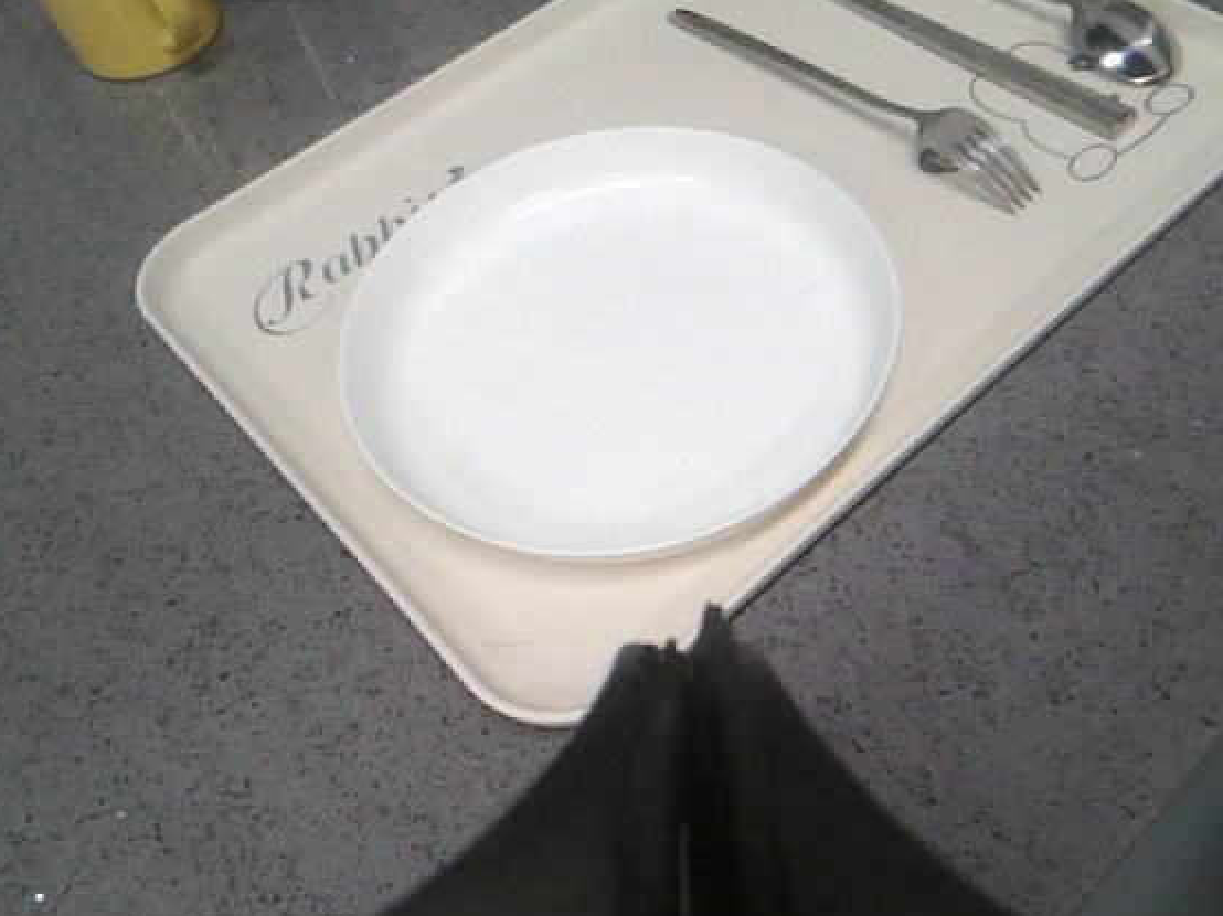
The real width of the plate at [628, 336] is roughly 18.1 centimetres.
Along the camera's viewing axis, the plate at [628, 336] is 37.2 centimetres out.
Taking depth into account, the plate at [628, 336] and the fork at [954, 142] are 14.8 centimetres apart.
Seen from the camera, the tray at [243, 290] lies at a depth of 40.5 centimetres.
